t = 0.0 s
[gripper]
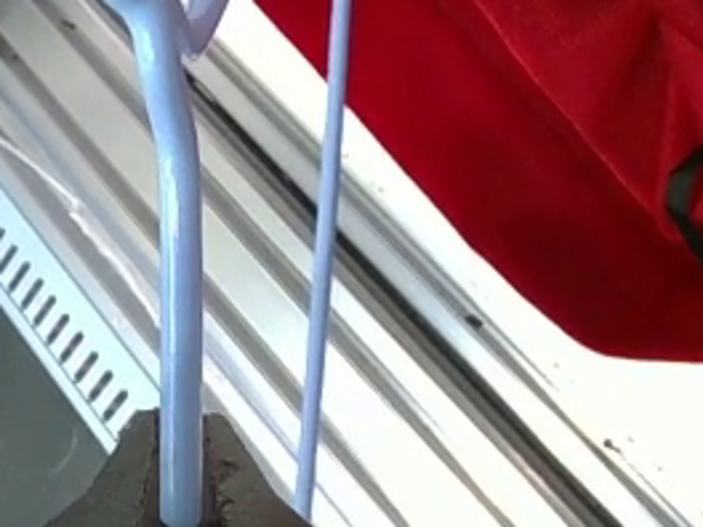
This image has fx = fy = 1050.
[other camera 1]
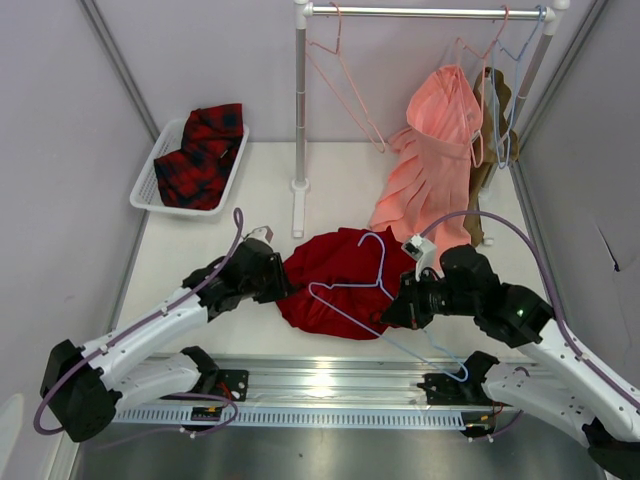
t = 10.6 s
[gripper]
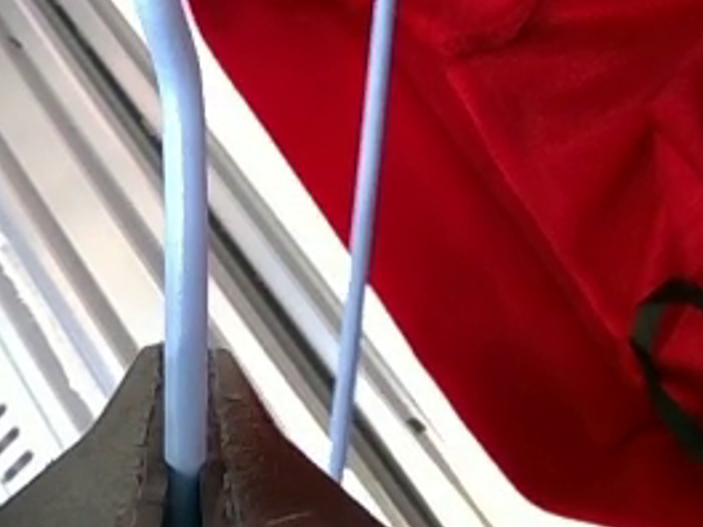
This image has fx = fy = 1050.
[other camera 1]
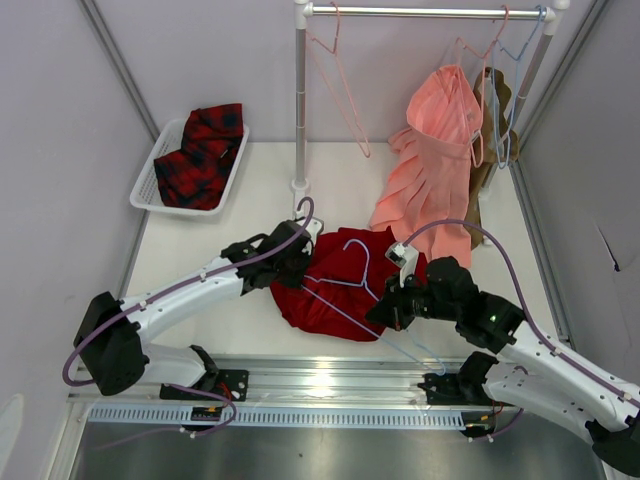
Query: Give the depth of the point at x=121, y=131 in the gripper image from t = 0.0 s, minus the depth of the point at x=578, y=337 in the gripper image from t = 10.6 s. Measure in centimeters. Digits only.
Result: 13.7
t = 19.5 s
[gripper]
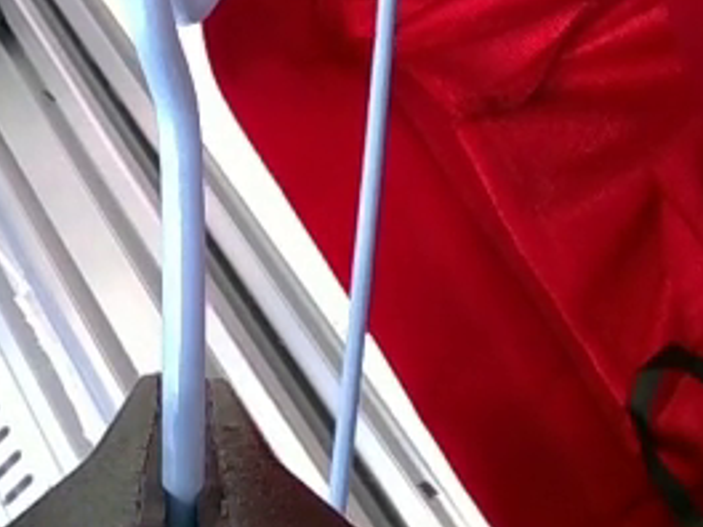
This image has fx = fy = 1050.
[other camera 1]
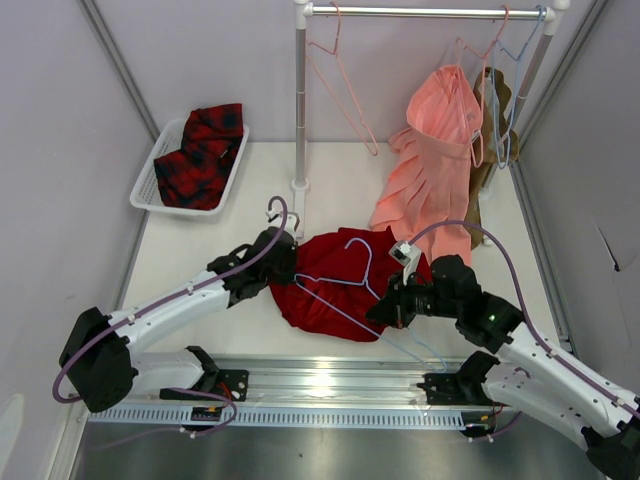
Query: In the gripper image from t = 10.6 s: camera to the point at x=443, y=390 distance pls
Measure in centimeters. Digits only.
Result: 27.0
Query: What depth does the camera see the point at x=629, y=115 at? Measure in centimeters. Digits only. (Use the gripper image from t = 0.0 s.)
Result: 29.0
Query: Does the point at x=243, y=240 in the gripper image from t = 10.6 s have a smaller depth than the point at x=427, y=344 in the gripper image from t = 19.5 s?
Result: no
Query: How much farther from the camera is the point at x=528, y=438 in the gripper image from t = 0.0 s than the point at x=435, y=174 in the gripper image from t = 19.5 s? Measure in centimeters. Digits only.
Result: 5.3
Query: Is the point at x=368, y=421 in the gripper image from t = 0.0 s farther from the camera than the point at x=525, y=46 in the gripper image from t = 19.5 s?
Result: yes
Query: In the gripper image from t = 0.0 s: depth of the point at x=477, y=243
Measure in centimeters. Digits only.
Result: 29.4
